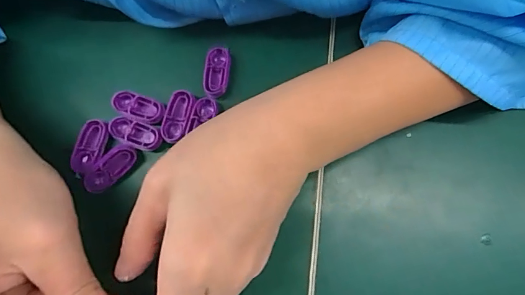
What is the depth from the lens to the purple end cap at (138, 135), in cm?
23.7
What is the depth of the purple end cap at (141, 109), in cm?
24.3
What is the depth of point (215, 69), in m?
0.252
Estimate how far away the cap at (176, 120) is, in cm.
24.1
